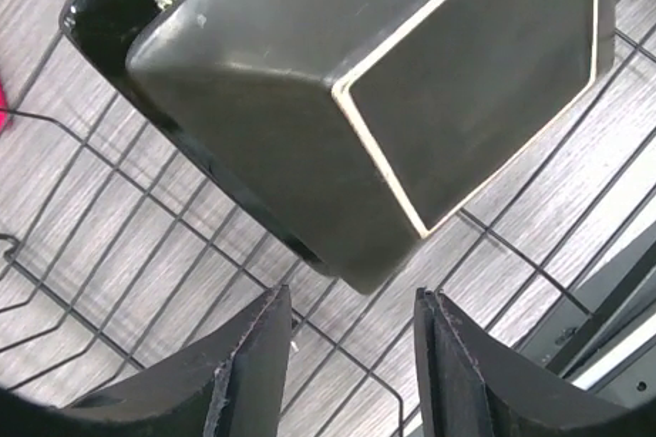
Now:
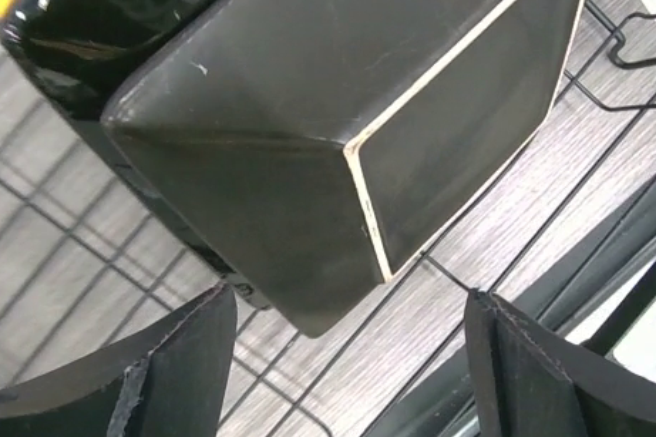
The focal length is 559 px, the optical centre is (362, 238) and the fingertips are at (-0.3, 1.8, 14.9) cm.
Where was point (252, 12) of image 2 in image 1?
out of view
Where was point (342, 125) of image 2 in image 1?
[329, 67]
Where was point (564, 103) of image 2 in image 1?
[635, 73]
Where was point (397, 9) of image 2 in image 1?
out of view
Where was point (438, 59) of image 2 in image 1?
[420, 7]
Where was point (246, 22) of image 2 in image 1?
out of view
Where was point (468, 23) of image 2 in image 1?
out of view
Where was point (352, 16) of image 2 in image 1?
out of view
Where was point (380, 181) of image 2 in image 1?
[387, 128]
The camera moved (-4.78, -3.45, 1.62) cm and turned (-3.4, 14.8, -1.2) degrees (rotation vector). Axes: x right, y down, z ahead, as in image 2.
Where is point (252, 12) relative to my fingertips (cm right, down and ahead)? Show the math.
In image 1: out of view, so can't triangulate
Depth by eye ≈ 13.0 cm
Right of the camera = (x - centre x) × depth / focal length = (252 - 362) × 13.0 / 559 = -2.6 cm
Down from the camera = (y - centre y) × depth / focal length = (12 - 238) × 13.0 / 559 = -5.3 cm
Offset = (right, down, depth) - fingertips = (-2.6, -5.3, 13.0) - (-0.3, 1.8, 14.9) = (-2.3, -7.1, -1.9) cm
Between the fingers? no
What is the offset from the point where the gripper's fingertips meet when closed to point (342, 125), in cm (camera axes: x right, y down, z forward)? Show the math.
In image 1: (329, 67)
Lens distortion: small
Without the rotation = (329, 67) rotated by (3.4, -14.8, 1.2) degrees = (180, 18)
Parallax in x = 180 - 342 = -162 px
Pixels from centre = 180 - 362 = -182 px
Depth = (focal length × move right - pixels from centre × move ahead) / parallax = (559 × (-4.78) - (-182) × 1.62) / (-162) = (-2672.02 - (-294.84)) / (-162) = -2377.18 / (-162) = 14.7 cm
Right of the camera = (x - centre x) × depth / focal length = (342 - 362) × 14.7 / 559 = -0.5 cm
Down from the camera = (y - centre y) × depth / focal length = (125 - 238) × 14.7 / 559 = -3.0 cm
Offset = (right, down, depth) - fingertips = (-0.5, -3.0, 14.7) - (-0.3, 1.8, 14.9) = (-0.2, -4.8, -0.2) cm
Between the fingers? no
